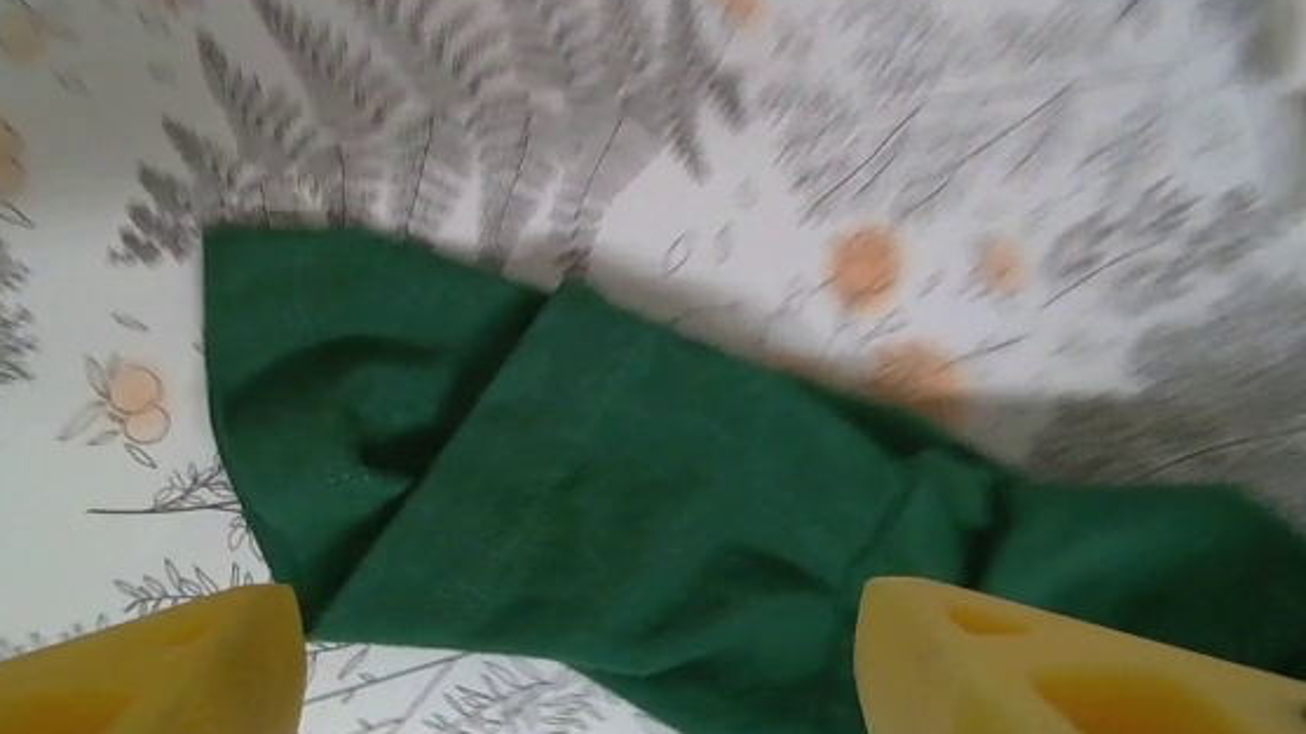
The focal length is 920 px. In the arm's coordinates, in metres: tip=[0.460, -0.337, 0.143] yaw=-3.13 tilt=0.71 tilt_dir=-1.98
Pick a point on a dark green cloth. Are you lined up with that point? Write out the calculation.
Dark green cloth: at (486, 463)
Where the gripper would land if it went straight down: (414, 544)
Gap right in the image ≈ 0.015 m
Gap up in the image ≈ 0.016 m
Image right, in the arm's axes = (cos(yaw), sin(yaw)) = (cos(-3.13), sin(-3.13)) = (-1.000, -0.012)
Image up, in the arm's axes = (-sin(yaw), cos(yaw)) = (0.012, -1.000)
Move = gap right × image right + gap up × image up = 0.015 × (-1.000, -0.012) + 0.016 × (0.012, -1.000) = (-0.015, -0.016) m
Goal = tip + move = (0.460, -0.337) + (-0.015, -0.016) = (0.445, -0.353) m
Length of the move = √((-0.015)² + (-0.016)²) = 0.022 m
Lined up (within 0.02 m)? 0.022 ≥ 0.02, so no
